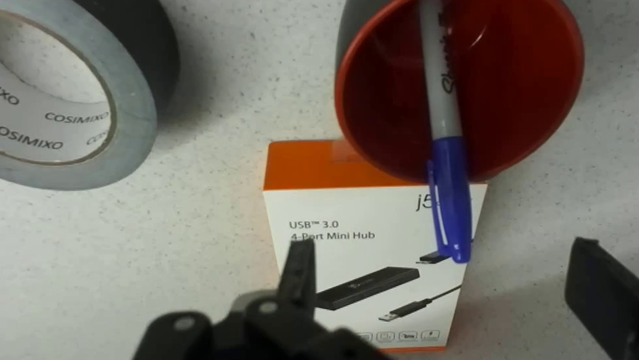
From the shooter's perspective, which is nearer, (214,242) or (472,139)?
(472,139)

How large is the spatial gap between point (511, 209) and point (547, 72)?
0.17m

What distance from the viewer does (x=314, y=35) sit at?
0.25 m

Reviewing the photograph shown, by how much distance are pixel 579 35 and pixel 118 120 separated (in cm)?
19.3

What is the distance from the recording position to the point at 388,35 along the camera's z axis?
0.789ft

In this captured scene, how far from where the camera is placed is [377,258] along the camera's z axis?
30.4cm

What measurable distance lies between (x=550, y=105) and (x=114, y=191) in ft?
0.90

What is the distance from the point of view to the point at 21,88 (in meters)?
0.27

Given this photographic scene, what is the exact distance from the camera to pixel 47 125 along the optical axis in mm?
266

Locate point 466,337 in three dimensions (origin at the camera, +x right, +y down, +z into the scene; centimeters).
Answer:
(14.6, 15.6, 46.2)

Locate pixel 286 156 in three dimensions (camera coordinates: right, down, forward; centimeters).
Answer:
(-2.0, -1.4, 28.8)

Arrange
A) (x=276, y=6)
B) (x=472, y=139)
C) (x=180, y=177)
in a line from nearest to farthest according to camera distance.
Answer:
(x=472, y=139) → (x=276, y=6) → (x=180, y=177)

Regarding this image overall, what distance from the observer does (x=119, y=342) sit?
1.569 ft

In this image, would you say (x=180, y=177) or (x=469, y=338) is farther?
(x=469, y=338)

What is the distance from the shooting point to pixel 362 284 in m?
0.32

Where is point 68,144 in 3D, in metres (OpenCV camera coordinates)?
(-0.129, -0.018, 0.256)

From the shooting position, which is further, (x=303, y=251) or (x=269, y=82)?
(x=269, y=82)

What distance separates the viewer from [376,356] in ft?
0.29

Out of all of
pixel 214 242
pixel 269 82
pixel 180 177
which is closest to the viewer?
pixel 269 82

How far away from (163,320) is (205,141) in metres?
0.20

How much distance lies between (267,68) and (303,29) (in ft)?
0.10

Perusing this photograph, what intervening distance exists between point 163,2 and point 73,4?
2.25 inches

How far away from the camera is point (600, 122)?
282 mm
